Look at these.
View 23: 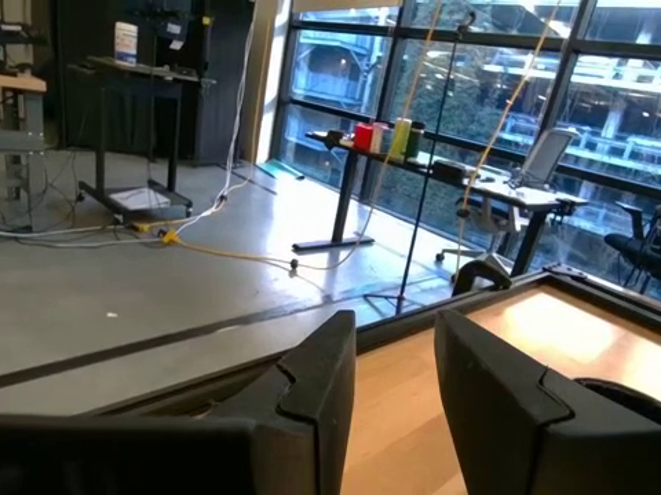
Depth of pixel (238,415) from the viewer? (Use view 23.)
0.06 metres.
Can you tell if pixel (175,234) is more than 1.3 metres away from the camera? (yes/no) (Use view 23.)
Yes.
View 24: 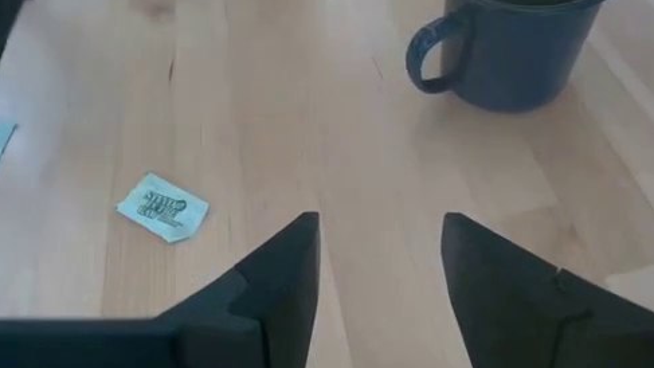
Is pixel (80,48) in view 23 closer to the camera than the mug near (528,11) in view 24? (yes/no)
No.
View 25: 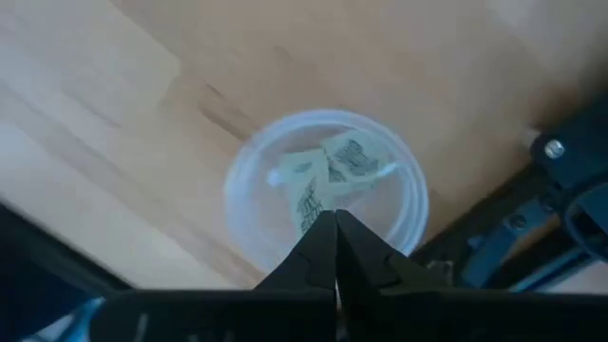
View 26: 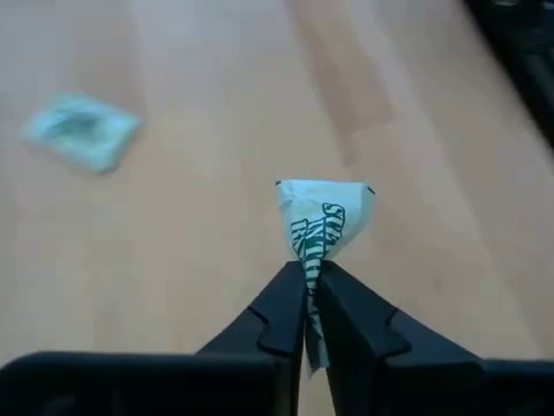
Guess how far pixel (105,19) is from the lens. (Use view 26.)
0.23 metres.
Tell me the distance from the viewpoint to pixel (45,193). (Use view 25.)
0.23 metres.
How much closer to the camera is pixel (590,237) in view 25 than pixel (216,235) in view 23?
2.75 metres.
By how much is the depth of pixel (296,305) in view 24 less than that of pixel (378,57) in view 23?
3.87 metres.
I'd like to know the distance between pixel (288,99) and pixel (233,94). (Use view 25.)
0.03 metres.
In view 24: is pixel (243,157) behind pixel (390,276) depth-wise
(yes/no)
Yes.
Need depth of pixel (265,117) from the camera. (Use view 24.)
0.32 metres.
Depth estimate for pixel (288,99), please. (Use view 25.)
0.19 metres.
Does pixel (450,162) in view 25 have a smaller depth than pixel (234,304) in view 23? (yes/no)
Yes.
